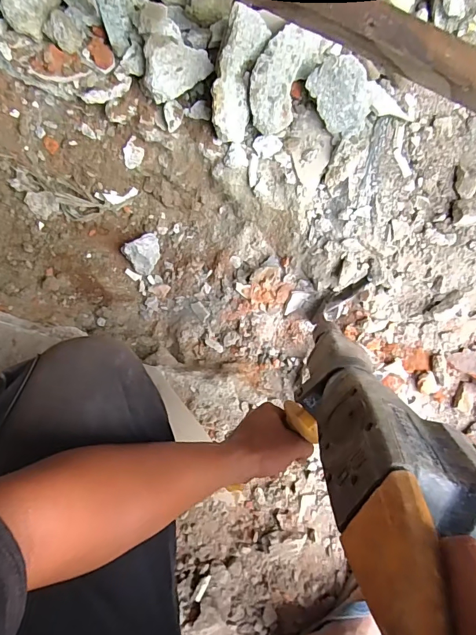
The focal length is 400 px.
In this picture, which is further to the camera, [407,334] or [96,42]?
[407,334]

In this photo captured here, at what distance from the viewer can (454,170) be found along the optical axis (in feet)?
2.209

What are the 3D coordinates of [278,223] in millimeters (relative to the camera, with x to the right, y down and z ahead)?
(72, -167, 708)

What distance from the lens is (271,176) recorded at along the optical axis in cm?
65.8

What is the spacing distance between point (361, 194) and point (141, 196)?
1.309 feet

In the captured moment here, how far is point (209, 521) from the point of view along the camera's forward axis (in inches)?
23.34

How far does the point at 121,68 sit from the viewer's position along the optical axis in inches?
23.49

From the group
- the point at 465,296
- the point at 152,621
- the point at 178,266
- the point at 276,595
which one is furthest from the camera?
the point at 178,266

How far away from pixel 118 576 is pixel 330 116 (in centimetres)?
64.9

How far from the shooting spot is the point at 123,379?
37.7 cm

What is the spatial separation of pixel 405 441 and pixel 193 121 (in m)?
0.553

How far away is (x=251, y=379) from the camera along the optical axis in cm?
68.3

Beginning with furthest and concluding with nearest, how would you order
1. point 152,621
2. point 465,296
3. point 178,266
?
point 178,266 > point 465,296 > point 152,621

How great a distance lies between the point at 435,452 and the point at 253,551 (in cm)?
41.7

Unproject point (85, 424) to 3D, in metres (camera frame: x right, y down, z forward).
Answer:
(-0.133, 0.093, 0.346)

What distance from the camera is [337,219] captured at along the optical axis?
0.675 metres

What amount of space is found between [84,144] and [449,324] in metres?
0.708

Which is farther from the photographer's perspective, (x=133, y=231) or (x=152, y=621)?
(x=133, y=231)

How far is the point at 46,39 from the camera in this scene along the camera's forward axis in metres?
0.587

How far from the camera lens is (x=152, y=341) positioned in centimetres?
72.8

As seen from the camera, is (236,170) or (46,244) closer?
(236,170)

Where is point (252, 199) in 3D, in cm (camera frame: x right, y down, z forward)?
(2.5, -20.3, 68.0)

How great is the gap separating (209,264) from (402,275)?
350 mm
